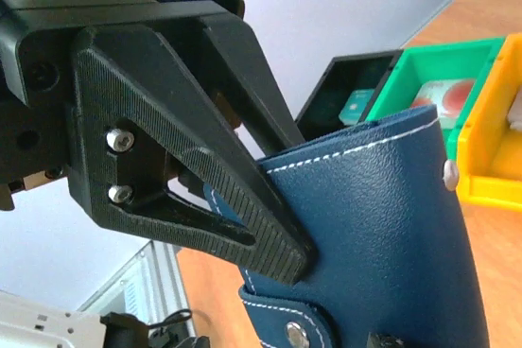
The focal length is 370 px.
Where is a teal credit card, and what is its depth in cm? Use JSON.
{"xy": [357, 101], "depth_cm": 56.6}
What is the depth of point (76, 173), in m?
0.117
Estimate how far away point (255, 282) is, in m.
0.117
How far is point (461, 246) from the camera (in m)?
0.087
